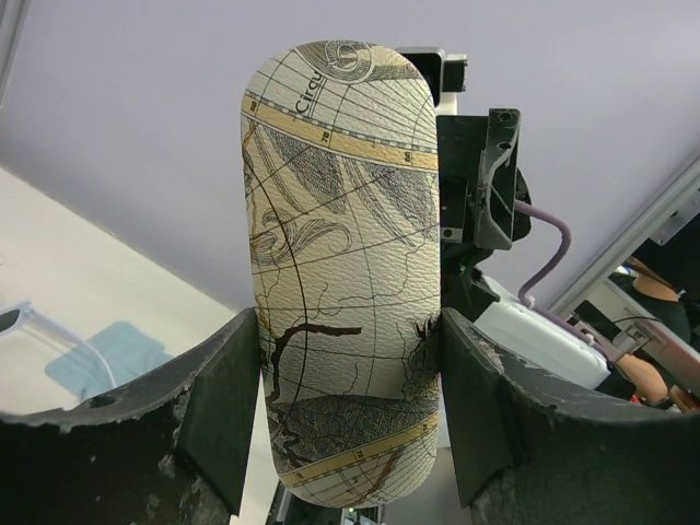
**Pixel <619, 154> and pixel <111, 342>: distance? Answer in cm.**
80.7

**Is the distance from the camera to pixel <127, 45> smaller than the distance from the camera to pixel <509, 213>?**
no

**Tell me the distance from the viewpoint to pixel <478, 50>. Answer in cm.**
63.7

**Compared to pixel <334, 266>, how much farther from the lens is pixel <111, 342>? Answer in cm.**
43.2

